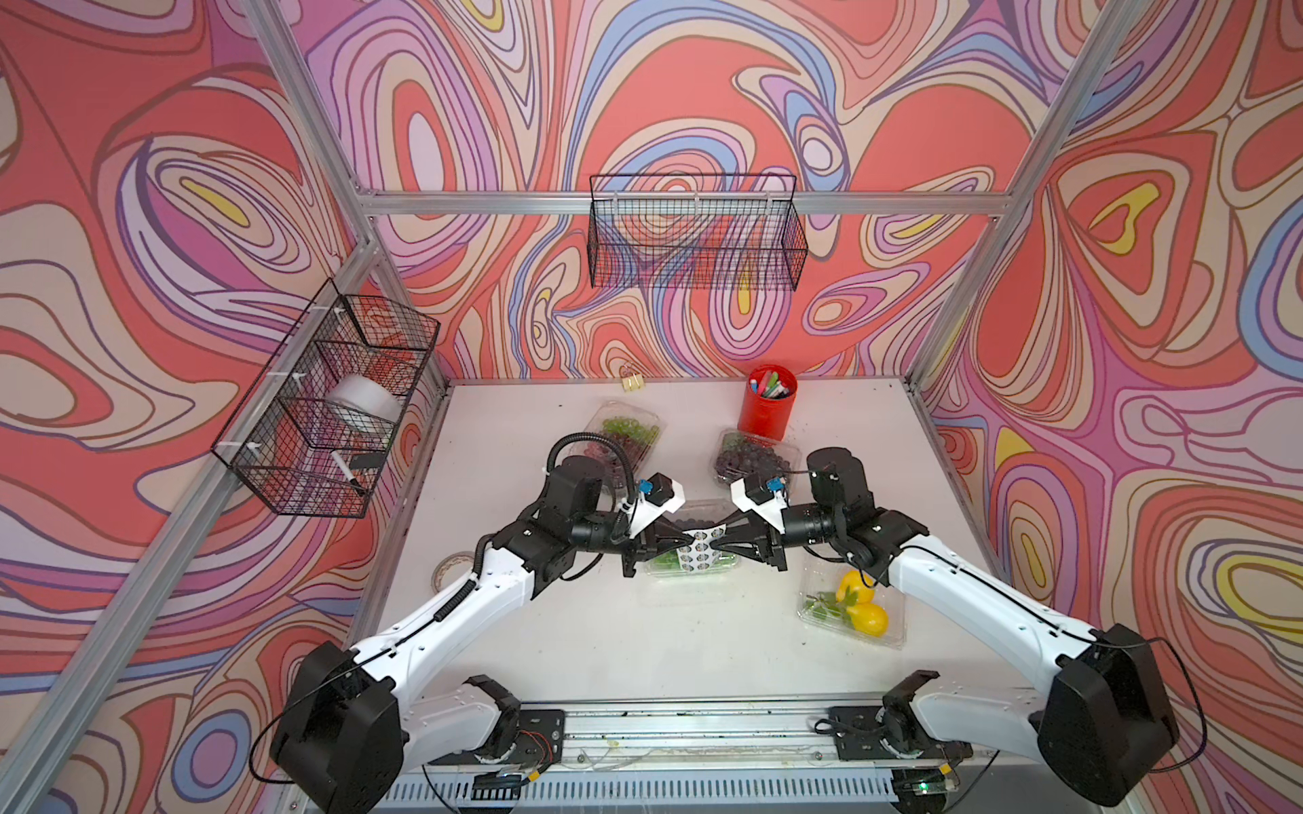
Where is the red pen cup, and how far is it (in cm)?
(769, 395), 105.9 cm
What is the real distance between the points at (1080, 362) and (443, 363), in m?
1.263
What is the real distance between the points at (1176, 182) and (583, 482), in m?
0.849
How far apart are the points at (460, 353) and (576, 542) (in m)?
0.764
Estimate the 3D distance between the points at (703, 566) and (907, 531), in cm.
30.7
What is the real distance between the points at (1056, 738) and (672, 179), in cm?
92.0
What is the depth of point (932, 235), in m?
0.981
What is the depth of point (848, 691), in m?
0.799
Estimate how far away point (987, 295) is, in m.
1.004
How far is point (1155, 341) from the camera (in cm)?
65.7
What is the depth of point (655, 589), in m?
0.909
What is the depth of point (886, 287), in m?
1.086
